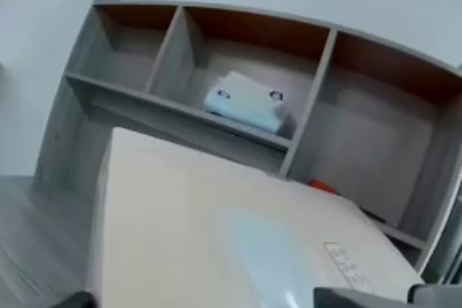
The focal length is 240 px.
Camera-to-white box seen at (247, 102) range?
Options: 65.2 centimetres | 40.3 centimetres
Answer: 40.3 centimetres
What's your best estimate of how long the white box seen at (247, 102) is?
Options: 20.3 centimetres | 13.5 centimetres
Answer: 13.5 centimetres
